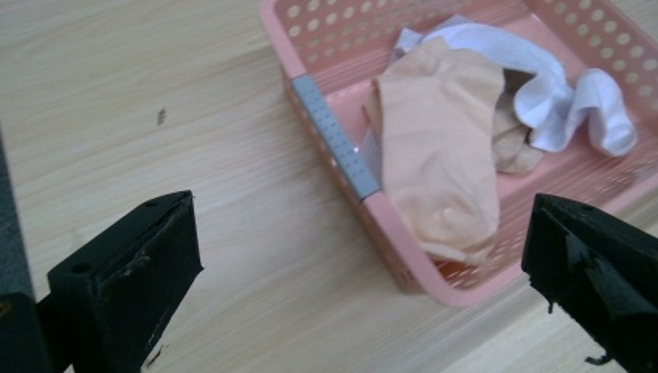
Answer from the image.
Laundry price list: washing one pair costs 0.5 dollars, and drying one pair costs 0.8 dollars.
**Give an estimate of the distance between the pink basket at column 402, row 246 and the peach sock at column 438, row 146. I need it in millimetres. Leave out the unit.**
97

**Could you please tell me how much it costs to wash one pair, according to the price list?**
0.5 dollars

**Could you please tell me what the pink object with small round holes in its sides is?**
It is a plastic basket.

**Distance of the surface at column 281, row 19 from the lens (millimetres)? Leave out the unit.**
224

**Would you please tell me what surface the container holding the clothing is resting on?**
The container is resting on a light wood-grain surface.

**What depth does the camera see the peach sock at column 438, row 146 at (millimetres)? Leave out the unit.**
228

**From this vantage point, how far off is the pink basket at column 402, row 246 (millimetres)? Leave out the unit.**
158

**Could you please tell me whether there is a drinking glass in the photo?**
No, there is no drinking glass in view.

